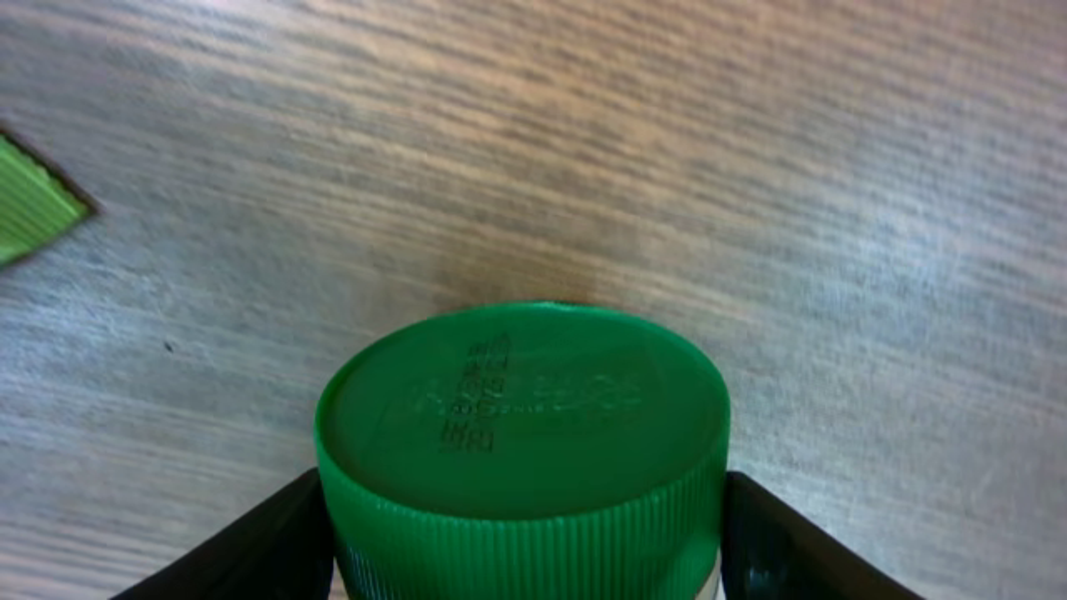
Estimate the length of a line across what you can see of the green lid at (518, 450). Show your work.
Physical span ≈ 5.9 cm
Endpoints: (319, 449), (725, 452)
Apparent span = √((725 − 319)² + (452 − 449)²) = 406 px
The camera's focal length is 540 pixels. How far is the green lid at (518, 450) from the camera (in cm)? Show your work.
Depth = focal length × physical span ÷ apparent span = 540 × 5.9 ÷ 406 = 7.8 cm
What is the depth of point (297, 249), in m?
0.12
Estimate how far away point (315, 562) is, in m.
0.08
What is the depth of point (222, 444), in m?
0.13
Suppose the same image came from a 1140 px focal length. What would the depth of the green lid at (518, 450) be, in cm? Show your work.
Depth = focal length × physical span ÷ apparent span = 1140 × 5.9 ÷ 406 = 16.6 cm
